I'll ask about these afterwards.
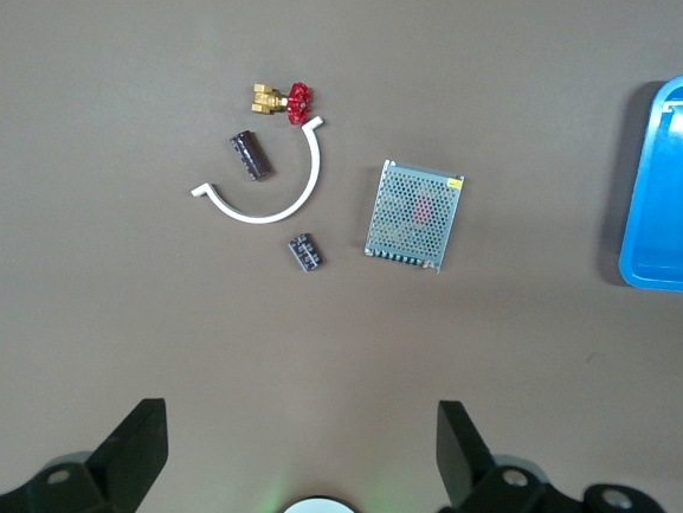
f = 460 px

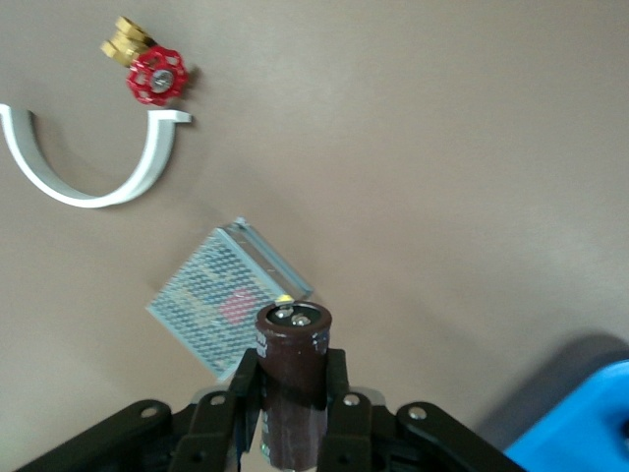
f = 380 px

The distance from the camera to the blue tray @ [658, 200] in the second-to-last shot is 60.4cm.
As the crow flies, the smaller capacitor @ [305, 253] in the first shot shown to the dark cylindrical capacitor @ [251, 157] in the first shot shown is 14.4cm.
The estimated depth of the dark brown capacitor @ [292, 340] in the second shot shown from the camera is 13.6cm.
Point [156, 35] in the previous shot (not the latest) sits 58.8cm from the camera.
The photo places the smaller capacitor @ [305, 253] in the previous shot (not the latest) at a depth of 61.7cm.
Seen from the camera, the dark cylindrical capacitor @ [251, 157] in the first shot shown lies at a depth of 59.2cm.
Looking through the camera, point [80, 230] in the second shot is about 38.9cm away.
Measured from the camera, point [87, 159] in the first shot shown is 62.6cm away.
